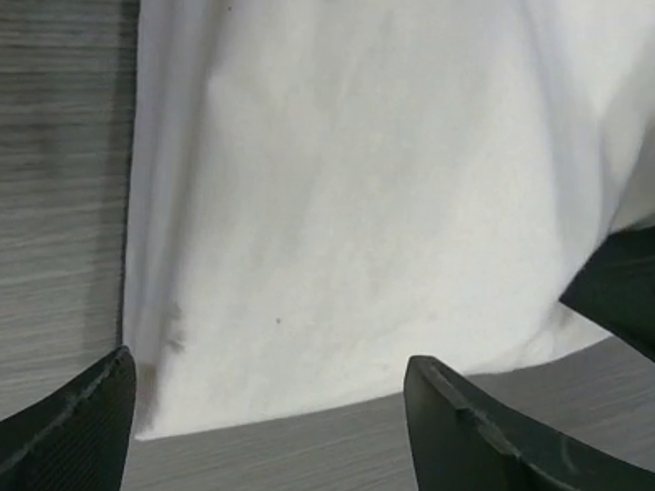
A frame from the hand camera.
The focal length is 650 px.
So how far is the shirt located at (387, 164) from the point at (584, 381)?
Around 25.0 cm.
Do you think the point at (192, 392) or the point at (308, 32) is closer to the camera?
The point at (308, 32).
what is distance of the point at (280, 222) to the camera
Around 18.9 cm.
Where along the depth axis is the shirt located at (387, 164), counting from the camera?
Around 19.7 cm.
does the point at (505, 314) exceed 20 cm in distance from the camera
Yes.
